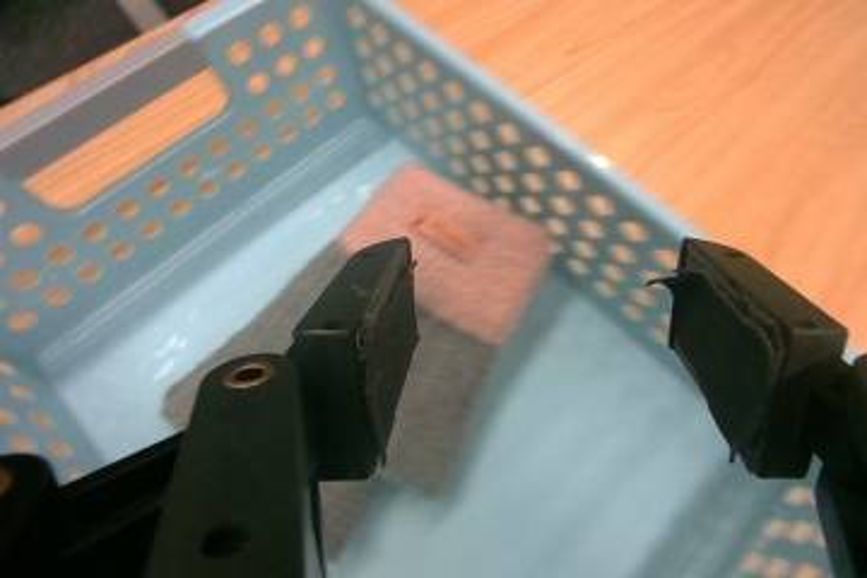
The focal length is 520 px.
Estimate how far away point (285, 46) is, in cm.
22.2
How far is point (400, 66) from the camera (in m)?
0.22
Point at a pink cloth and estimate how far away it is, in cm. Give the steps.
Pixel: (480, 246)
Edges: (369, 205), (531, 295)
Size in the image = √((531 − 369)² + (295 − 205)²) = 185 px
Real size ≈ 7.8 cm
Depth = focal length × real size ÷ size in the image = 520 × 7.8 ÷ 185 = 21.9 cm
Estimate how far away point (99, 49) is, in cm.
130.6
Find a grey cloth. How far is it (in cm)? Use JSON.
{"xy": [456, 355], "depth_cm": 20.8}
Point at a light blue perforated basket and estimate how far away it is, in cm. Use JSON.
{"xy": [143, 270], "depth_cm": 24.1}
